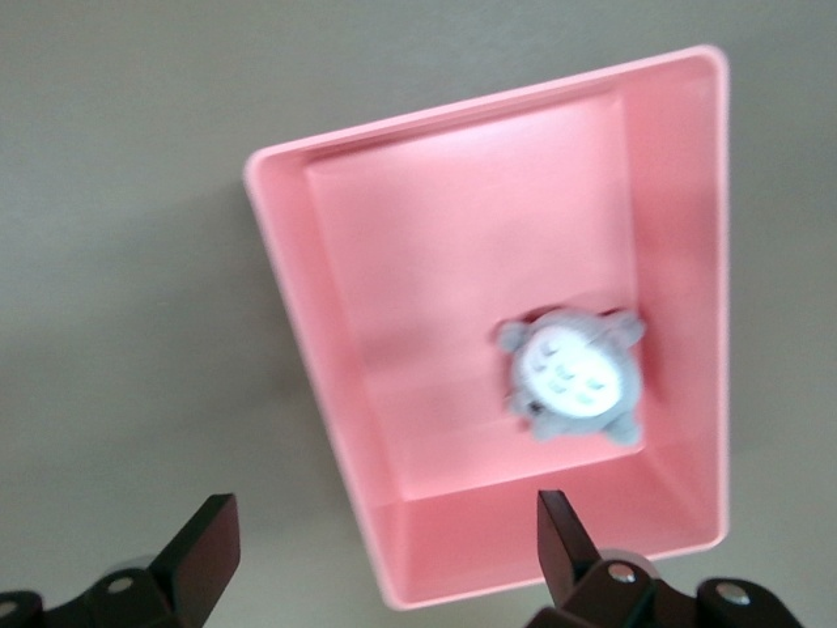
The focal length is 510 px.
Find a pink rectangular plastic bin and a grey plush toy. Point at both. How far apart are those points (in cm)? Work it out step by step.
Pink rectangular plastic bin: pixel (420, 229), depth ~ 36.1 cm
Grey plush toy: pixel (577, 380), depth ~ 33.3 cm
Difference in the image plane ~ 14.7 cm
Depth difference = 36.1 - 33.3 = 2.8 cm
Distance = sqrt(difference in the image plane**2 + depth difference**2) = sqrt(14.7**2 + 2.8**2) = 15.0 cm
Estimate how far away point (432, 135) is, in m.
0.338
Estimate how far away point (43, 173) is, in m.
0.335
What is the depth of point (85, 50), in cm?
31.1
